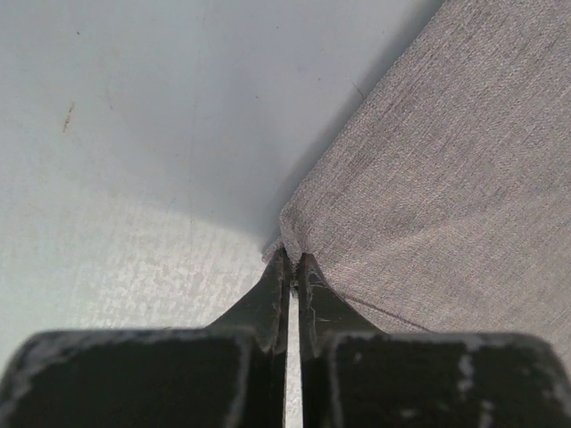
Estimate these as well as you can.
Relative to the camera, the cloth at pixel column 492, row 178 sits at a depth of 6.5 inches.
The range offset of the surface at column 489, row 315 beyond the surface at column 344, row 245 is 2.0 inches.
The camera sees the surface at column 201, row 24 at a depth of 4.3 inches.
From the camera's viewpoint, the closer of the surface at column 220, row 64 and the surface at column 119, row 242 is the surface at column 220, row 64.
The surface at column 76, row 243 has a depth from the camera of 5.2 inches.
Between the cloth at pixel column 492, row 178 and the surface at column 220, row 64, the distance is 4.9 inches.
